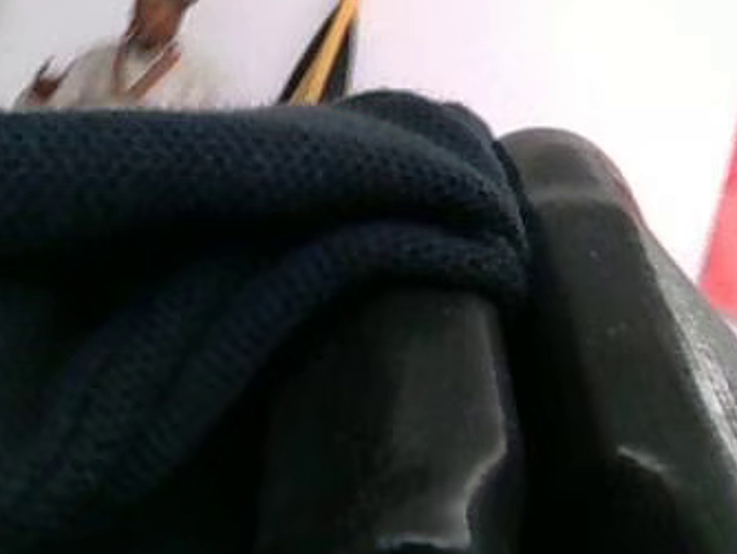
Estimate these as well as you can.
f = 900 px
The surface at column 572, row 316 is at a depth of 0.064 meters.
From where the picture was taken, the surface at column 279, row 146 is about 0.060 meters away.
distance from the surface at column 279, row 146 to the surface at column 572, row 316 is roughly 0.024 meters
